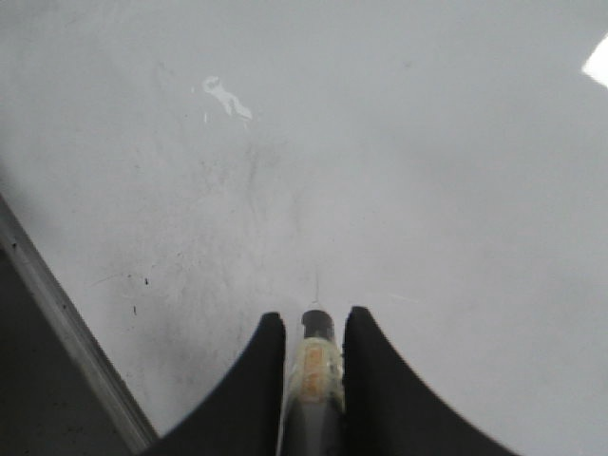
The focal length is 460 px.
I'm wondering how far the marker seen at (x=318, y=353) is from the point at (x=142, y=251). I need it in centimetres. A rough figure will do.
20

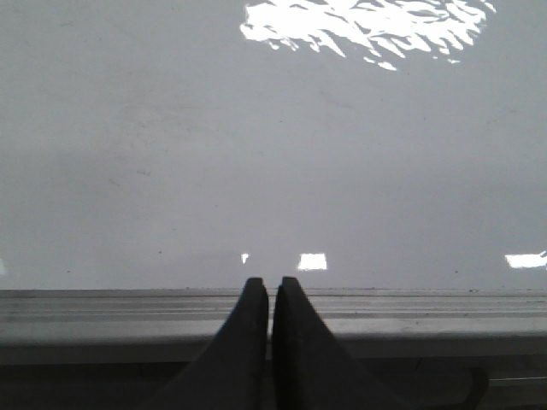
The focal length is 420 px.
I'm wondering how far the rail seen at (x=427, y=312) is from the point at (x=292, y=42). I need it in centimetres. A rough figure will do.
13

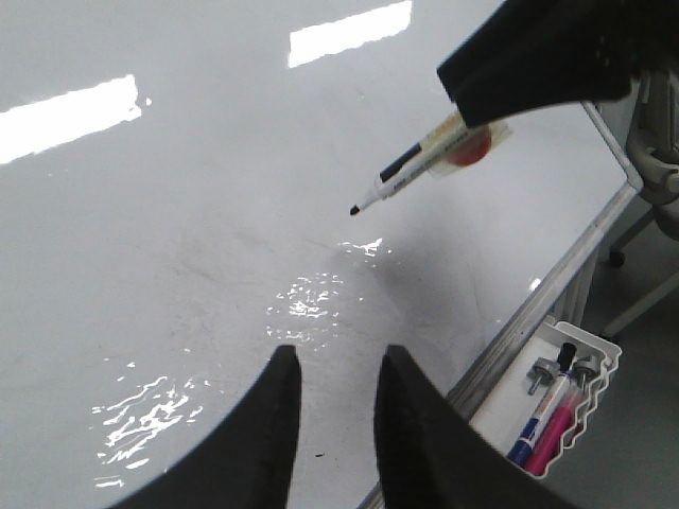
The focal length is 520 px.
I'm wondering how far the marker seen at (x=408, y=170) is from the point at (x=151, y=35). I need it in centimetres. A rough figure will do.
17

